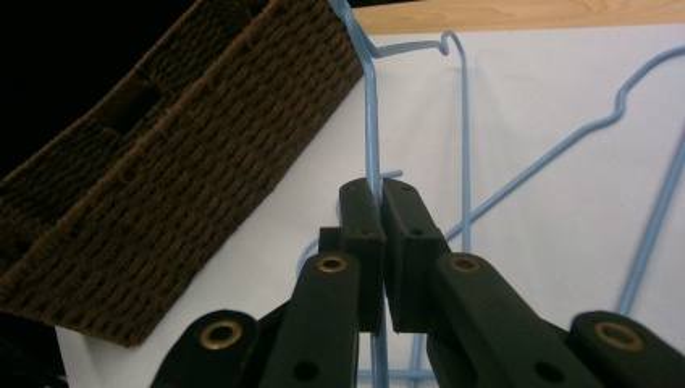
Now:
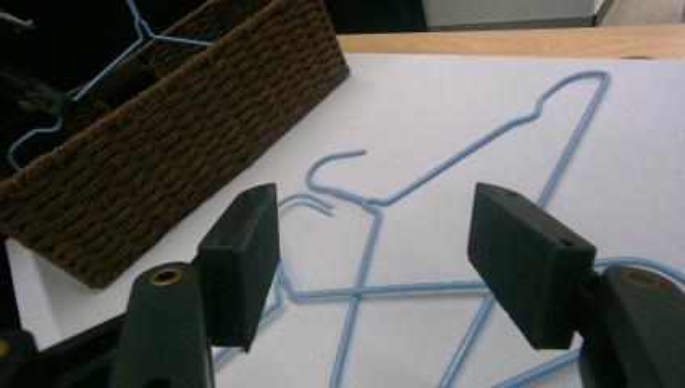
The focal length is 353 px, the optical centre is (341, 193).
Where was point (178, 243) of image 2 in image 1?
[208, 291]
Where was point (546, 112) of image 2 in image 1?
[632, 111]
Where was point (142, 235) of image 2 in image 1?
[170, 286]
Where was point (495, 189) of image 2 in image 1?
on the gripper
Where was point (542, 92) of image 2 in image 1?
[622, 82]
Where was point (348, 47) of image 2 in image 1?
[363, 25]
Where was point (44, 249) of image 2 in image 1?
[71, 323]
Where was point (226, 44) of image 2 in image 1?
[226, 64]
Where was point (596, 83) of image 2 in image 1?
out of view
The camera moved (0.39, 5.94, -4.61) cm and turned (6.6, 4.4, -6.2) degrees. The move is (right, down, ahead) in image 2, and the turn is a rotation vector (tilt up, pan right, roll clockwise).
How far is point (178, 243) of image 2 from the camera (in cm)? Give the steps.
In image 1: (208, 291)
Lens distortion: small
Corrected for the turn = (208, 291) rotated by (-6.6, -4.4, 6.2) degrees = (157, 323)
Disparity in y = 323 − 243 = 80 px
Pixels from centre = 323 − 193 = 130 px
Depth = (focal length × move down − pixels from centre × move ahead) / disparity = (353 × 5.94 − 130 × (-4.61)) / 80 = (2096.82 − (-599.3)) / 80 = 2696.12 / 80 = 33.7 cm
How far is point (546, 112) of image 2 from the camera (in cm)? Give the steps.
In image 1: (632, 111)
Lens distortion: small
Corrected for the turn = (632, 111) rotated by (-6.6, -4.4, 6.2) degrees = (590, 184)
Disparity in y = 184 − 112 = 72 px
Pixels from centre = 184 − 193 = -9 px
Depth = (focal length × move down − pixels from centre × move ahead) / disparity = (353 × 5.94 − (-9) × (-4.61)) / 72 = (2096.82 − 41.49) / 72 = 2055.33 / 72 = 28.5 cm
